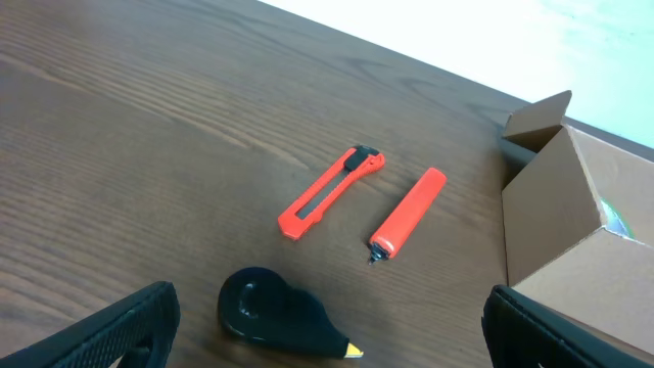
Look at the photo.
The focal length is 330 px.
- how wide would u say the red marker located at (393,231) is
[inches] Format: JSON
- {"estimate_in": 0.8}
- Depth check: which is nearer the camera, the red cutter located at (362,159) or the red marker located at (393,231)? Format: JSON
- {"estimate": "red marker"}
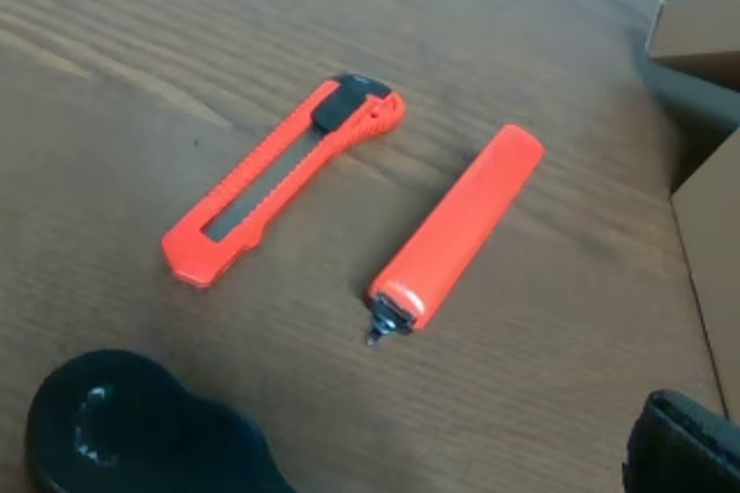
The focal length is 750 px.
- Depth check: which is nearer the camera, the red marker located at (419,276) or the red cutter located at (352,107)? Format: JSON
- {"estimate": "red marker"}
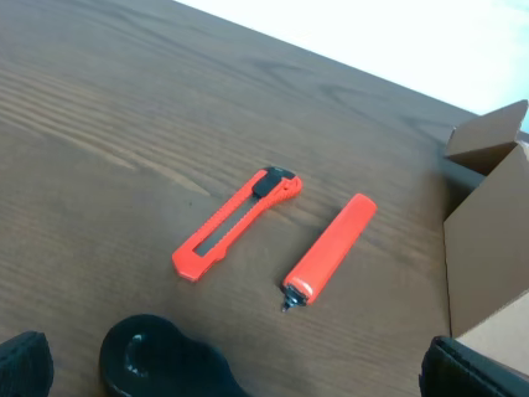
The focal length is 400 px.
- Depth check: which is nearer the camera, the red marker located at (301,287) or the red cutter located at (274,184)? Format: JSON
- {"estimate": "red marker"}
